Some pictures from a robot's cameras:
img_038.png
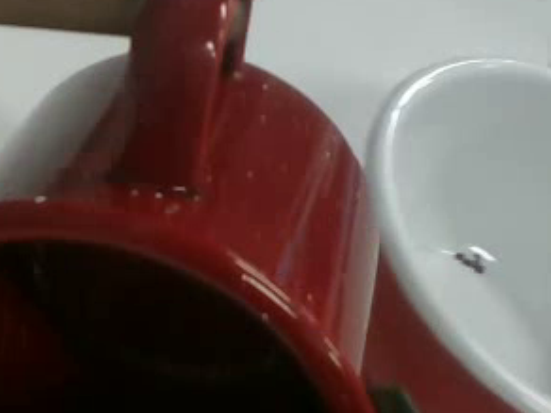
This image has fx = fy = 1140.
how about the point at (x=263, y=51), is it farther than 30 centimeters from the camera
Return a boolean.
True
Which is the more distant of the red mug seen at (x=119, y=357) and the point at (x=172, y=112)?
The red mug seen at (x=119, y=357)
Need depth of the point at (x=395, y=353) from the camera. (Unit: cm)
Roughly 33.8 centimeters
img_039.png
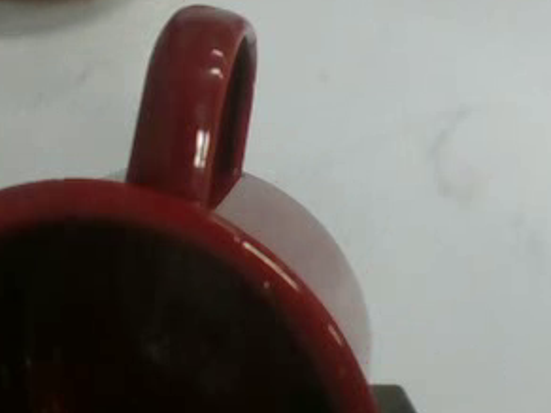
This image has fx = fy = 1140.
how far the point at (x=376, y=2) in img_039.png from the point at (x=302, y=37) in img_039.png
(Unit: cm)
Roughly 2.7 centimeters
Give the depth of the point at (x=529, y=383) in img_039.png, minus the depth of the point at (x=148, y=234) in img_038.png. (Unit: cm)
21.4 centimeters
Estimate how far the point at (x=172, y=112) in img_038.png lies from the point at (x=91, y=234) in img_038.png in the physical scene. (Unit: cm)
Roughly 2.0 centimeters
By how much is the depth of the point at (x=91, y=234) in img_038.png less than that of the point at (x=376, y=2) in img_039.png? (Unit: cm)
23.9 centimeters
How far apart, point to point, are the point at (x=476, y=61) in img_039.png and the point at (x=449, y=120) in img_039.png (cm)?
Roughly 2.2 centimeters
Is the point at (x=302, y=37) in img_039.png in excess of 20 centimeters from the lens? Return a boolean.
True
